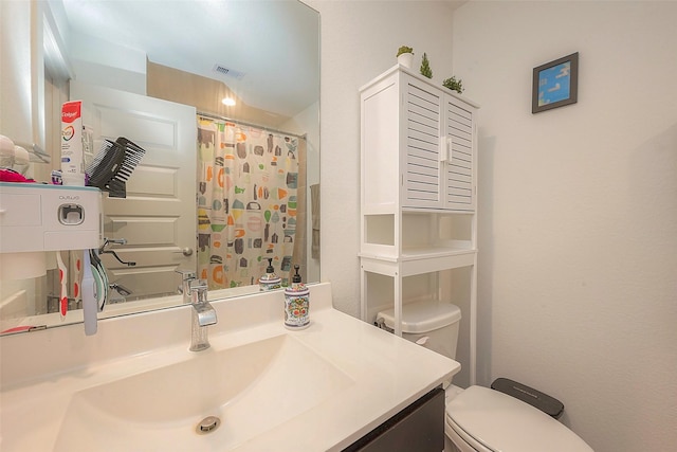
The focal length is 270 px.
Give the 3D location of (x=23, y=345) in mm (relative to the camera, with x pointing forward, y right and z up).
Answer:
(533, -632, -240)

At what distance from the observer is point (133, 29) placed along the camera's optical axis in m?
0.67

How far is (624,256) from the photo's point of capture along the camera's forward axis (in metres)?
1.03

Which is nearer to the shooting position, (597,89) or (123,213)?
(123,213)

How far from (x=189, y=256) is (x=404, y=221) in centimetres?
98

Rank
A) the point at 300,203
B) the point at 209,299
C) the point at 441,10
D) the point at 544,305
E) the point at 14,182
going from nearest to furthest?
the point at 14,182 < the point at 209,299 < the point at 300,203 < the point at 544,305 < the point at 441,10

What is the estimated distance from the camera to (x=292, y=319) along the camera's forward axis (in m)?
0.80

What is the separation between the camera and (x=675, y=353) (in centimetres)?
93

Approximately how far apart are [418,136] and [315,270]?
0.65 meters

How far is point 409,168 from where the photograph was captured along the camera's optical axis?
39.5 inches

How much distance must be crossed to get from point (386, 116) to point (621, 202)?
98 centimetres

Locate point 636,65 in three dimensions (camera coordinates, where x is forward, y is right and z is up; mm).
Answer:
(1006, 1128, 609)

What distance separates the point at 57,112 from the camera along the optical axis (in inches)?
23.1

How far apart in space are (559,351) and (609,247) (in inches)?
19.7

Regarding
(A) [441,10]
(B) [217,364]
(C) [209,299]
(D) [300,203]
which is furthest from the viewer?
(A) [441,10]

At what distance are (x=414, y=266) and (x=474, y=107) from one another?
84 cm

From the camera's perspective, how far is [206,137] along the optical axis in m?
0.78

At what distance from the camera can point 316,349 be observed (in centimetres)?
67

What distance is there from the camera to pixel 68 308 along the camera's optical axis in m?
0.58

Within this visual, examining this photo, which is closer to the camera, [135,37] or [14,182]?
[14,182]

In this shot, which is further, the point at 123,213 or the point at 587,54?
the point at 587,54

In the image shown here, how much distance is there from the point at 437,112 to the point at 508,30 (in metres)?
0.74

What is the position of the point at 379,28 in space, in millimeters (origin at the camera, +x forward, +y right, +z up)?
(1208, 185, 900)
